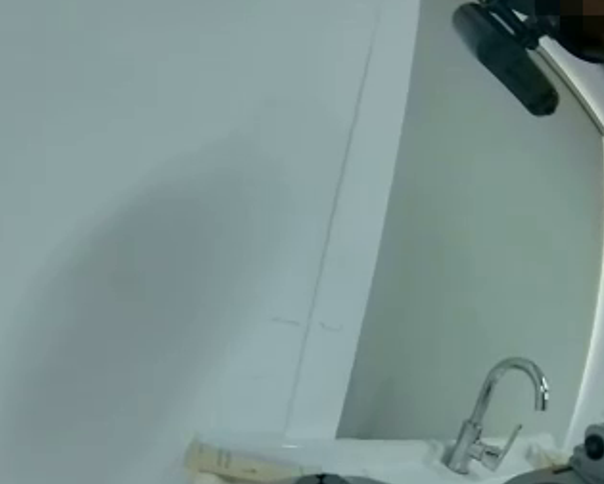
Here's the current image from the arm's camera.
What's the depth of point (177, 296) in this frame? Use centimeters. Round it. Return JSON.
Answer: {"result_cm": 39}
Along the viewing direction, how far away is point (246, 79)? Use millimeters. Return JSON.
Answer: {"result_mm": 476}
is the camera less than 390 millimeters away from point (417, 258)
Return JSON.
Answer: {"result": false}
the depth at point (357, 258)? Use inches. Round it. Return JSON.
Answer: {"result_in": 19}
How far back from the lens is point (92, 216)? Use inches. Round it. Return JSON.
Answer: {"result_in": 15}
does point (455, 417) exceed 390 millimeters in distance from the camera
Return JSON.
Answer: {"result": true}
